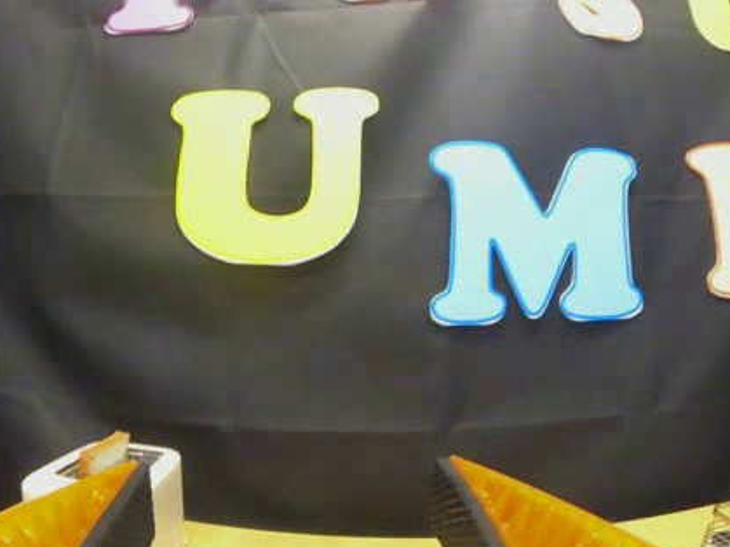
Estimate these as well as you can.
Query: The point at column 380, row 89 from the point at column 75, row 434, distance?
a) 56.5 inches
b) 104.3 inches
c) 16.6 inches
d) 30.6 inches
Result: d
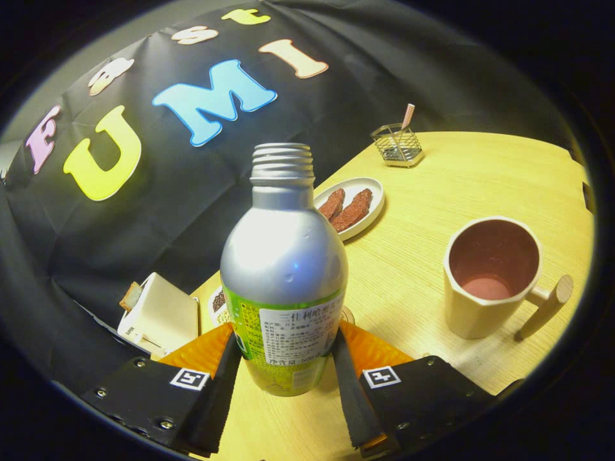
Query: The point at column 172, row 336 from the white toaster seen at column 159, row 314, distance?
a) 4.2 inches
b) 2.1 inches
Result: b
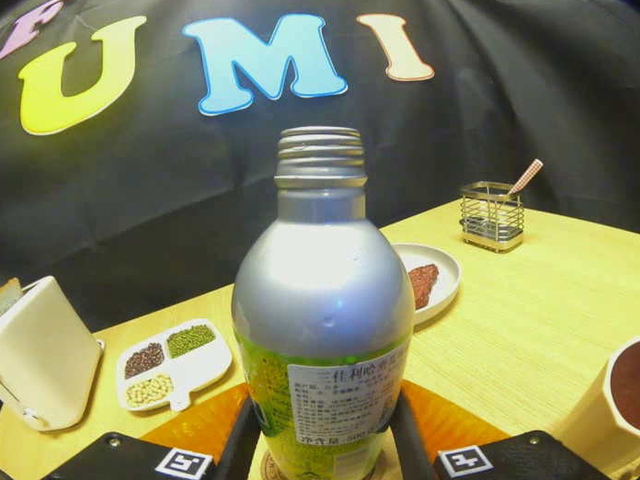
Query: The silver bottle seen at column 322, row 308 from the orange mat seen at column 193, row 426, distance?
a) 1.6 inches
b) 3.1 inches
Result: b
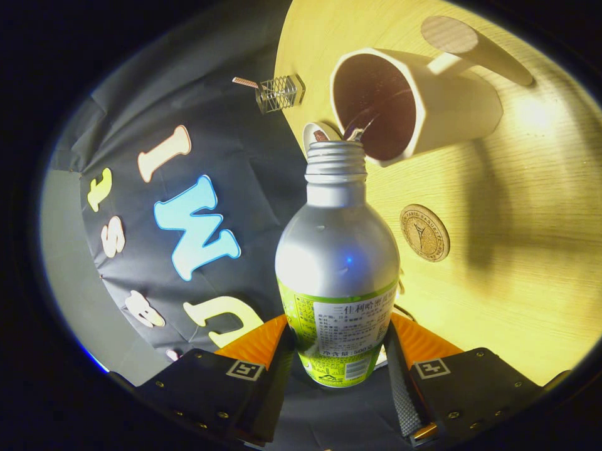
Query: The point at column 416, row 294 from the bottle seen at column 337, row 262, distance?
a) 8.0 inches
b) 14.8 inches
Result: b
